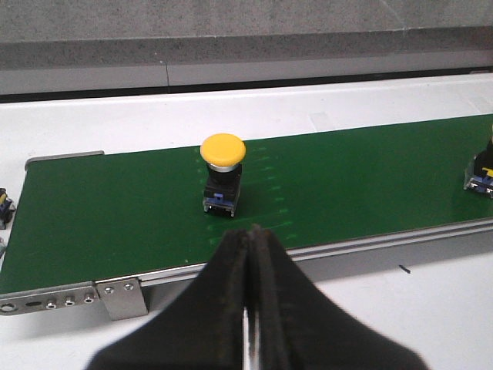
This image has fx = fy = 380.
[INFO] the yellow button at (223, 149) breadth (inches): 1.5
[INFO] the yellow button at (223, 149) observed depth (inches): 12.3
